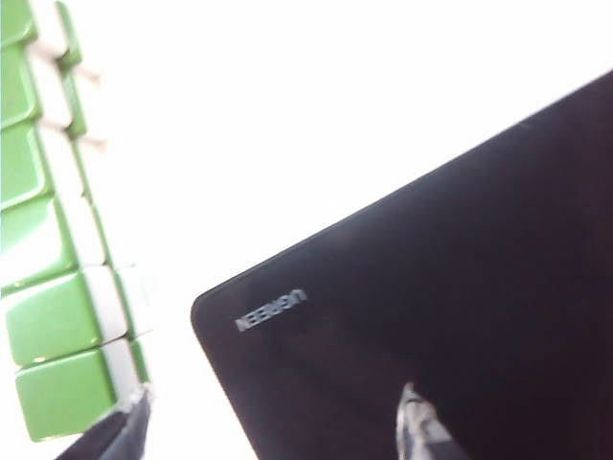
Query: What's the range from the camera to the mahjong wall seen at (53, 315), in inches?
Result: 7.2 inches.
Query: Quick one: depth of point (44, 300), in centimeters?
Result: 18.3 centimeters.
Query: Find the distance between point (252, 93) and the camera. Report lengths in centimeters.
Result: 21.1 centimeters.
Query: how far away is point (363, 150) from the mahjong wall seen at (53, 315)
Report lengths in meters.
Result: 0.151 meters.
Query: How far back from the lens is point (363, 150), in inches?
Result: 7.9 inches.
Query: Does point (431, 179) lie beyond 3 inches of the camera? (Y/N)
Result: Y.
